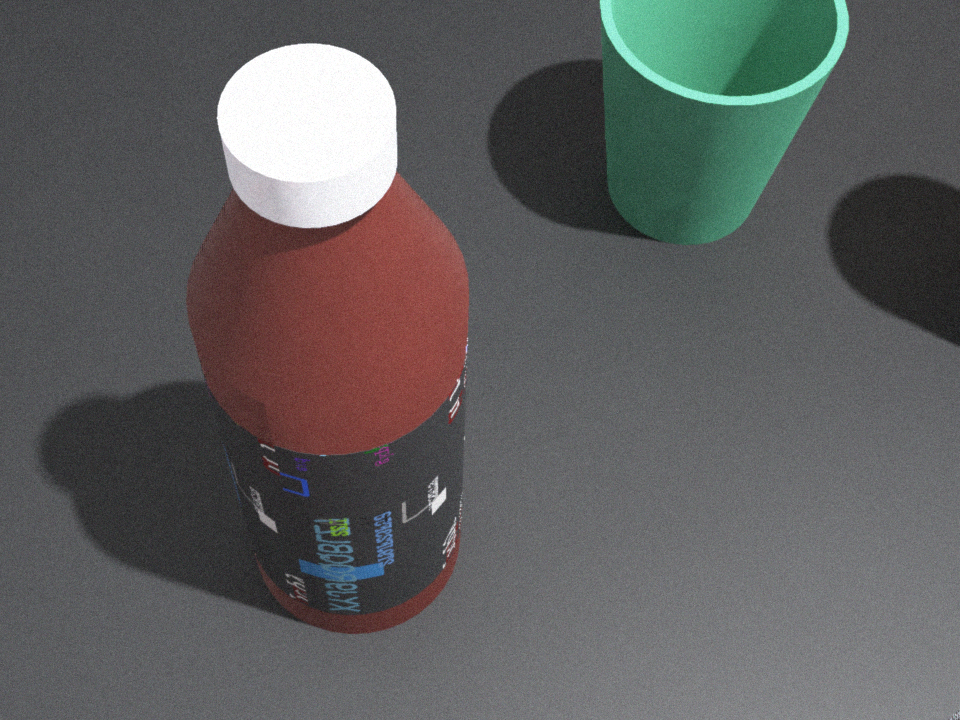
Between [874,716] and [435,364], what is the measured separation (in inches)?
6.92

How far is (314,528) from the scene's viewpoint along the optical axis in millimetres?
325

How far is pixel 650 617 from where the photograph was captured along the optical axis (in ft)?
1.280

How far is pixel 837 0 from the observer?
39.8cm

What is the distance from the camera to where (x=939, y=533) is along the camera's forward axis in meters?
0.405

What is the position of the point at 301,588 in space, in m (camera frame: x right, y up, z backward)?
(-0.045, -0.058, -0.363)

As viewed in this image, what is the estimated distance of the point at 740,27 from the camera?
43.6 centimetres

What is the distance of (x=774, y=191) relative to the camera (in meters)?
0.464

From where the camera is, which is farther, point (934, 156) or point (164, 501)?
point (934, 156)

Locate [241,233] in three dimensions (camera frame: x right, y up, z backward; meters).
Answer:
(-0.043, 0.023, -0.259)

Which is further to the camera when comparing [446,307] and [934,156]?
[934,156]

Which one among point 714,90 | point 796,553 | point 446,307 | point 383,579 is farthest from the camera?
point 714,90

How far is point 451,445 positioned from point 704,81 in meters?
0.189

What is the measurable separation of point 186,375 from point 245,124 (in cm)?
19.5

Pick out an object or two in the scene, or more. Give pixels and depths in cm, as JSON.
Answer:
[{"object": "cup", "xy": [700, 139], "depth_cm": 39.5}]

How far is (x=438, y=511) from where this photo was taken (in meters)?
0.343

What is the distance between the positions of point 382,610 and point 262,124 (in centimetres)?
16.9

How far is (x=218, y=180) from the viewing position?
0.460m
